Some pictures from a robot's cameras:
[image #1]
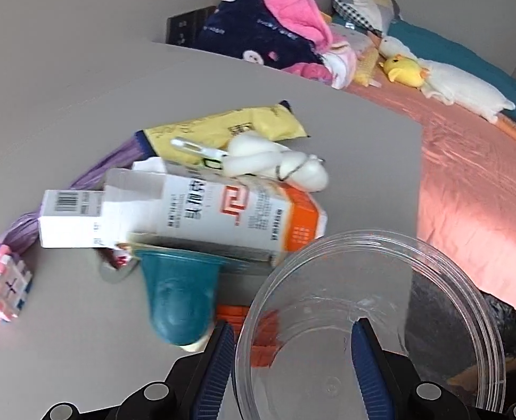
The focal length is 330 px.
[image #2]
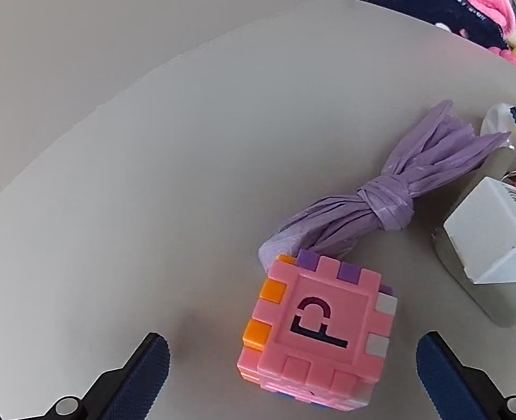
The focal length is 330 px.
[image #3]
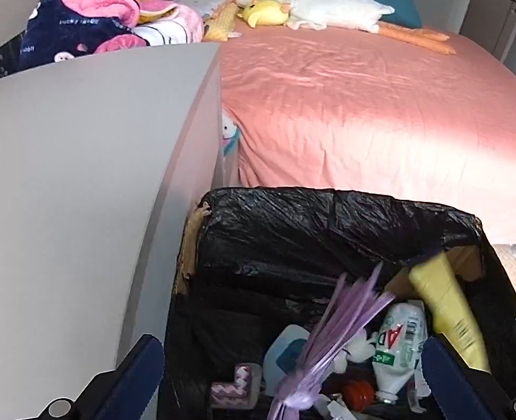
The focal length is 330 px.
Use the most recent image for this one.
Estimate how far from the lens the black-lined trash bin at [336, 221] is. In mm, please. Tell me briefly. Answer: Somewhere near 343 mm.
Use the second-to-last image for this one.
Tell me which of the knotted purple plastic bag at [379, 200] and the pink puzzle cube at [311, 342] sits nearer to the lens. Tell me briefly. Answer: The nearer one is the pink puzzle cube.
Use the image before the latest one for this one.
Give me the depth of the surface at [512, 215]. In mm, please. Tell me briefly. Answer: Roughly 74 mm.
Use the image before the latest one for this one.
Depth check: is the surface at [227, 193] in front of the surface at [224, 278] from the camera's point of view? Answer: no
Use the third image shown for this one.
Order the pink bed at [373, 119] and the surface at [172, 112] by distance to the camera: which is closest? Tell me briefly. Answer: The surface at [172, 112], it seems.
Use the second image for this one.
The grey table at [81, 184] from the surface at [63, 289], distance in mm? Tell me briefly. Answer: My estimate is 65 mm.
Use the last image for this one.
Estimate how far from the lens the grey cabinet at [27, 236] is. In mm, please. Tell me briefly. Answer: 189 mm.
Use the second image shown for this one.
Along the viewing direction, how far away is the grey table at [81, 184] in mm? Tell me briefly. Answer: Roughly 169 mm.
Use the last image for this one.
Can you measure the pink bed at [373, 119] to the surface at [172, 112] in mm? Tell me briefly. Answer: Around 674 mm.
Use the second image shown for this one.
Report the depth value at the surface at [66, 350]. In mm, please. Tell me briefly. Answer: The surface at [66, 350] sits about 112 mm away.
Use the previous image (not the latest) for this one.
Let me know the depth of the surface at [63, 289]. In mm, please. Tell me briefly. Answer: Around 129 mm.
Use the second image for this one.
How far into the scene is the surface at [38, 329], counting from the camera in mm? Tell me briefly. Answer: It's about 117 mm away.
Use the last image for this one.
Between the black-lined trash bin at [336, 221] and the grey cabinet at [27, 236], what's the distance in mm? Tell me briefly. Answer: Roughly 288 mm in a straight line.
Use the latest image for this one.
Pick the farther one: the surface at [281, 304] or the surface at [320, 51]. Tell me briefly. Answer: It would be the surface at [320, 51].
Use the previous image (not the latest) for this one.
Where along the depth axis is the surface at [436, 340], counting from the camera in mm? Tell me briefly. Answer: The surface at [436, 340] sits about 88 mm away.
